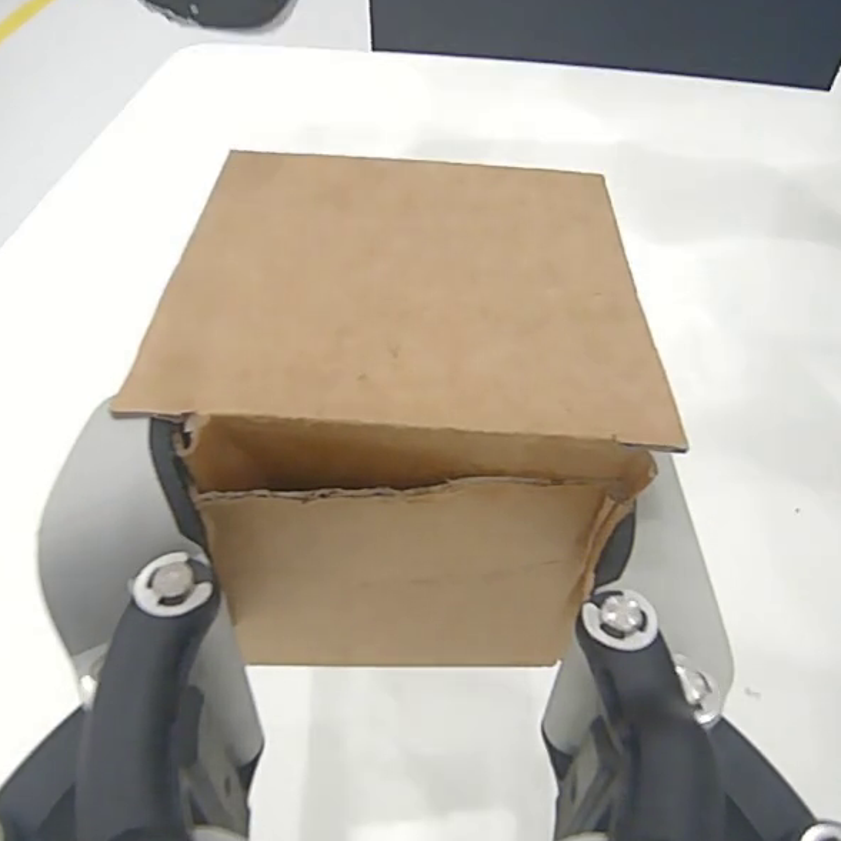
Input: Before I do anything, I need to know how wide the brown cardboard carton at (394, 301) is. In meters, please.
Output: Looks like 0.082 meters.
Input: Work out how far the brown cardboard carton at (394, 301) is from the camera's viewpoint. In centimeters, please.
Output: The brown cardboard carton at (394, 301) sits about 11.4 centimeters away.
